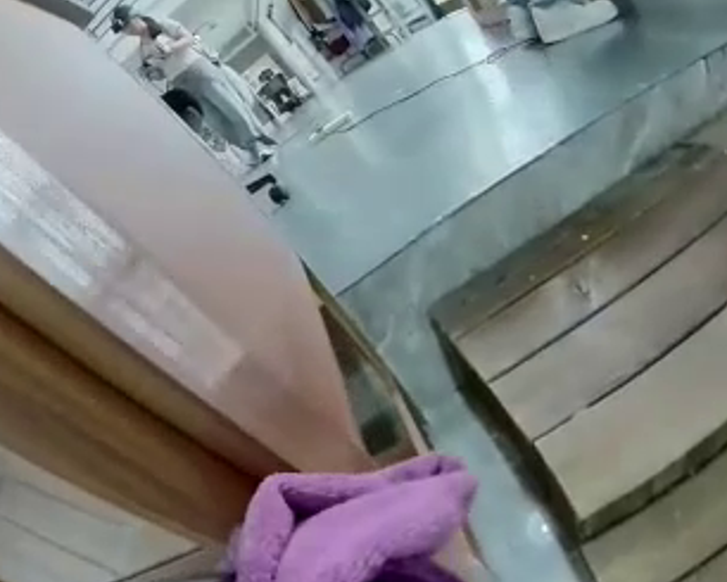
Tell me how far into the scene point (550, 250) sits, measured from the camera. Measure in centimeters.

54.7

What's the 3D distance point (376, 312) to point (538, 435)? Measure in centimeters.

29.4

Tell me the distance from the camera to point (426, 359). Measure in centimeters.

62.1

between point (497, 283) and point (538, 435) which is further from camera

point (497, 283)

Please estimate how far point (426, 359) lies from point (497, 283). Measure in centimeters.

17.4

